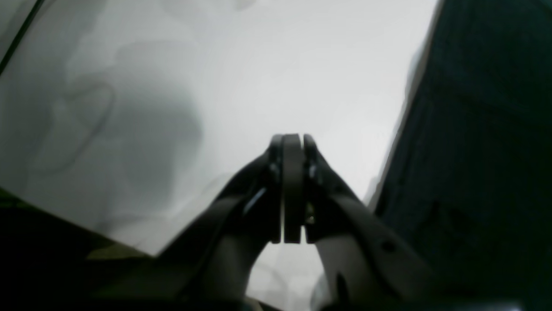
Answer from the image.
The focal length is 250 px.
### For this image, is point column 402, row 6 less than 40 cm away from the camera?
yes

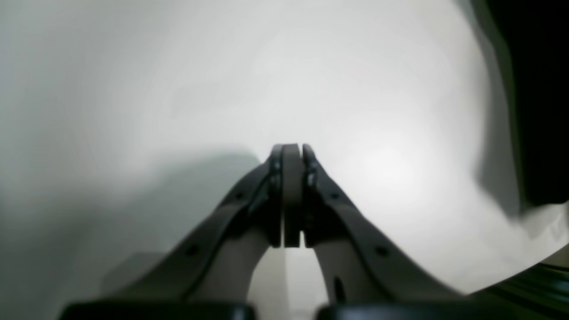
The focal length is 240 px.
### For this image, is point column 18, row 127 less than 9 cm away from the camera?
no

